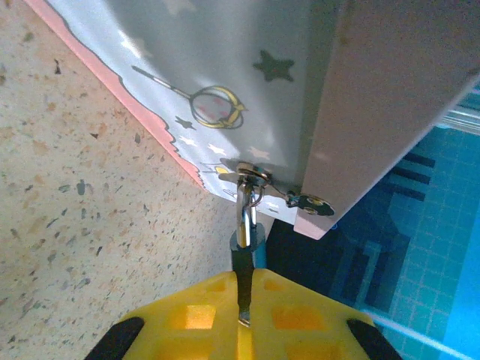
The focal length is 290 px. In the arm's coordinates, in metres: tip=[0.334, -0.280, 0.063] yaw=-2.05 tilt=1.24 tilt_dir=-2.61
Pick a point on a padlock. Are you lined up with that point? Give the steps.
Padlock: pixel (247, 238)
Going straight down, the gripper lands at: (109, 227)
Error right in the image ≈ 0.011 m
Error up in the image ≈ 0.014 m (as if seen from straight overhead; perspective puts the point's pixel below the landing spot)
Image right, in the arm's axes = (cos(yaw), sin(yaw)) = (cos(-2.05), sin(-2.05)) = (-0.461, -0.887)
Image up, in the arm's axes = (-sin(yaw), cos(yaw)) = (0.887, -0.461)
Move = error right × image right + error up × image up = 0.011 × (-0.461, -0.887) + 0.014 × (0.887, -0.461) = (0.007, -0.016) m
New position = tip + move = (0.334, -0.280) + (0.007, -0.016) = (0.341, -0.296) m
Length of the move = √(0.007² + (-0.016)²) = 0.017 m
Lined up (within 0.02 m)? 0.017 < 0.02, so yes
